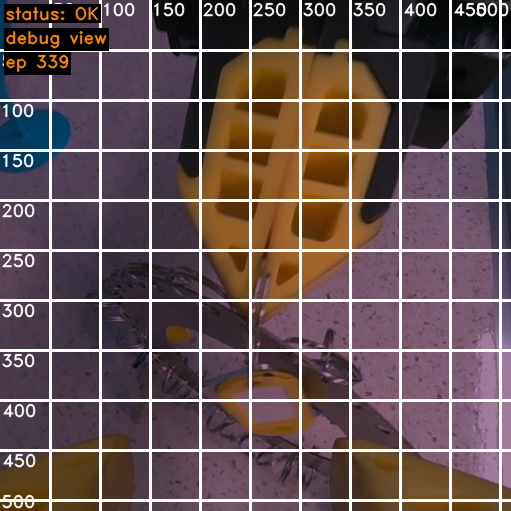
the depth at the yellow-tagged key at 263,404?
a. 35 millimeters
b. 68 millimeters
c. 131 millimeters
c. 131 millimeters

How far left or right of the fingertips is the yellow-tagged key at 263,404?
Right by 9 millimeters

